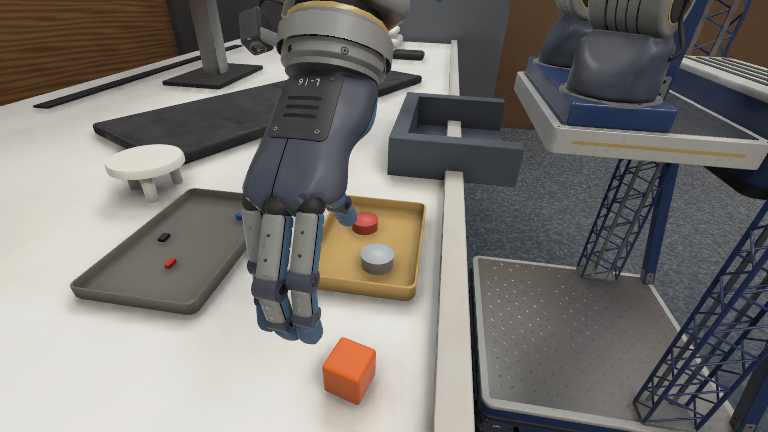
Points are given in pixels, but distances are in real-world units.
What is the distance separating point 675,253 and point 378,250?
190.9cm

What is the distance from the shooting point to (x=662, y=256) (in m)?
1.738

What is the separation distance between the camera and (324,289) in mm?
413

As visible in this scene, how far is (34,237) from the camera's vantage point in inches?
18.93

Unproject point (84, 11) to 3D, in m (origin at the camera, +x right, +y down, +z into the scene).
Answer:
(-1.317, -0.899, 1.649)

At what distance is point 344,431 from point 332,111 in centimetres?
23.9

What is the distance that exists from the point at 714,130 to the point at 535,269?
0.802 meters

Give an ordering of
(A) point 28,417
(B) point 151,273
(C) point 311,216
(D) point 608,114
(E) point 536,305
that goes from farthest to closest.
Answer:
(E) point 536,305 → (D) point 608,114 → (B) point 151,273 → (A) point 28,417 → (C) point 311,216

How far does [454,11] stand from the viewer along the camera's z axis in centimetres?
191.9

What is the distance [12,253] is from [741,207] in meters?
3.020

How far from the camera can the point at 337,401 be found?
30.8cm

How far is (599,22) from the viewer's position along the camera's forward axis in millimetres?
602

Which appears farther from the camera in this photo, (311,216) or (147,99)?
(147,99)

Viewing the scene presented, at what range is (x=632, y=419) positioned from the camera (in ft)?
2.943

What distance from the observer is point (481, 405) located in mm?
955

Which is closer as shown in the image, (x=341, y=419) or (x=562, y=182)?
(x=341, y=419)

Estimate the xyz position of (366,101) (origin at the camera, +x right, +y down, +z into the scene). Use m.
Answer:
(-0.009, -0.062, 0.203)

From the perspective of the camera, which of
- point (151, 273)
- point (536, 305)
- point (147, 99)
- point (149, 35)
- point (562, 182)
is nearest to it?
point (151, 273)

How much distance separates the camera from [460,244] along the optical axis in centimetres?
46.2

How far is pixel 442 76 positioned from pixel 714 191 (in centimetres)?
209.5

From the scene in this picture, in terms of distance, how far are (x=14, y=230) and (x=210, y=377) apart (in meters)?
0.394

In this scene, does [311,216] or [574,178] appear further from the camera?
[574,178]

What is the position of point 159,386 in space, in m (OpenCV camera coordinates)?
(-0.188, 0.143, 0.315)
